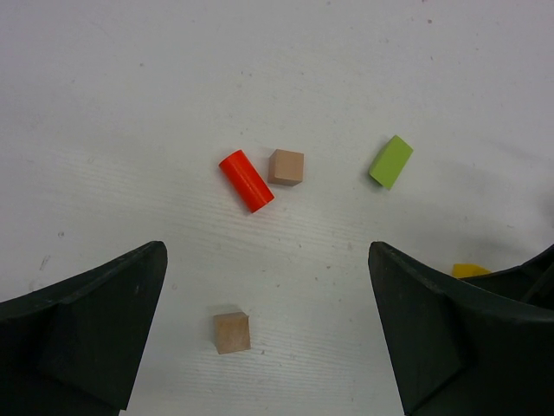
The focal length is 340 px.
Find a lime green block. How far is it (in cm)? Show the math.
Pixel: (393, 156)
Opposite edges: (379, 154), (402, 168)
Apparent size = √((402 − 379)² + (168 − 154)²) = 27 px
True size ≈ 2.6 cm
Depth = focal length × true size / apparent size = 340 × 2.6 / 27 = 32.7 cm
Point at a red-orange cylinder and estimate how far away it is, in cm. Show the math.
Pixel: (237, 168)
Opposite edges: (229, 156), (263, 205)
Apparent size = √((263 − 229)² + (205 − 156)²) = 60 px
True size ≈ 4.9 cm
Depth = focal length × true size / apparent size = 340 × 4.9 / 60 = 27.8 cm
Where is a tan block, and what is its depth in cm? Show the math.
Pixel: (286, 164)
Opposite edges: (269, 166), (303, 169)
Apparent size = √((303 − 269)² + (169 − 166)²) = 34 px
True size ≈ 2.9 cm
Depth = focal length × true size / apparent size = 340 × 2.9 / 34 = 29.0 cm
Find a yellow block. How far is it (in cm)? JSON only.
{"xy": [460, 270], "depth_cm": 34.6}
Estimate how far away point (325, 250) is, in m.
0.310
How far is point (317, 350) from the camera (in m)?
0.294
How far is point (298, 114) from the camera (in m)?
0.321
